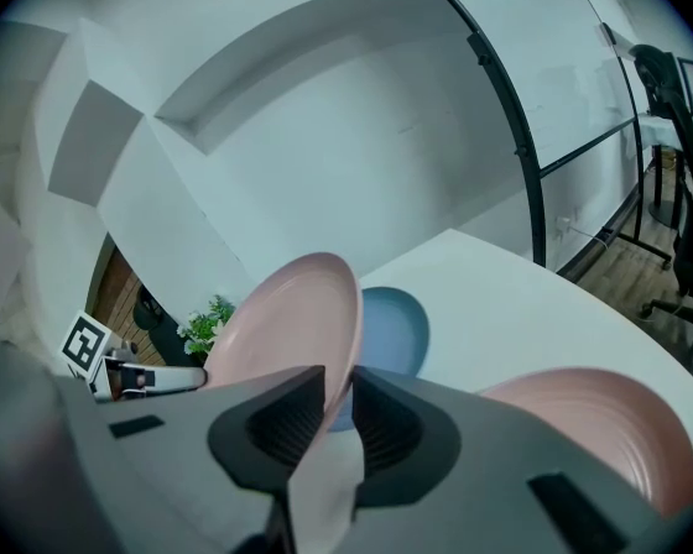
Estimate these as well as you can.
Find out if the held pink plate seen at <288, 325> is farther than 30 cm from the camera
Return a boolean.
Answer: False
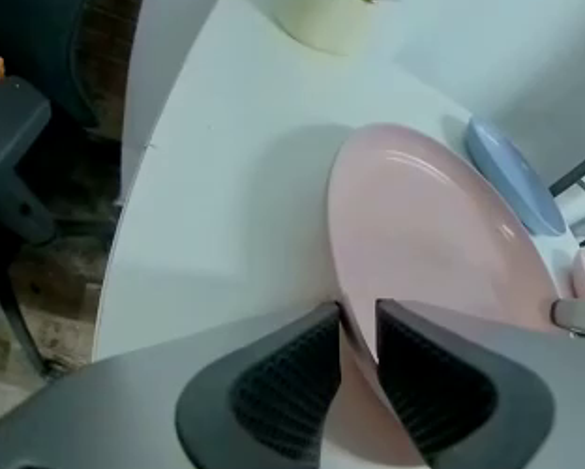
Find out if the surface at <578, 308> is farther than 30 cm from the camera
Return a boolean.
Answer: False
